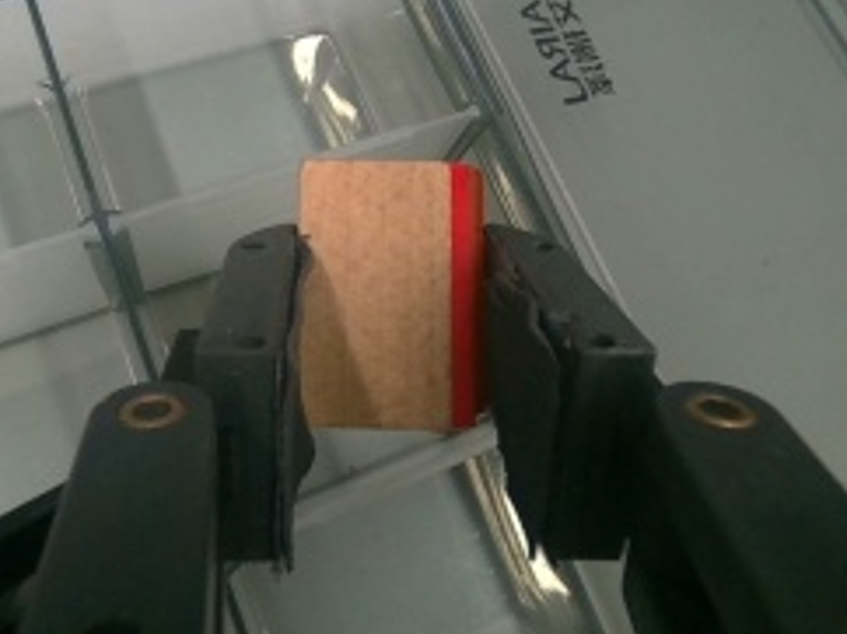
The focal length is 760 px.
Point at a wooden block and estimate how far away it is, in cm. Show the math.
Position in the image: (390, 292)
Edges: (392, 159), (392, 429)
Size in the image = 429 − 159 = 270 px
Real size ≈ 3.1 cm
Depth = focal length × real size / size in the image = 760 × 3.1 / 270 = 8.7 cm
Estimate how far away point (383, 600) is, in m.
0.141
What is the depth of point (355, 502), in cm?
14.2
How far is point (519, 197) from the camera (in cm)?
12.8
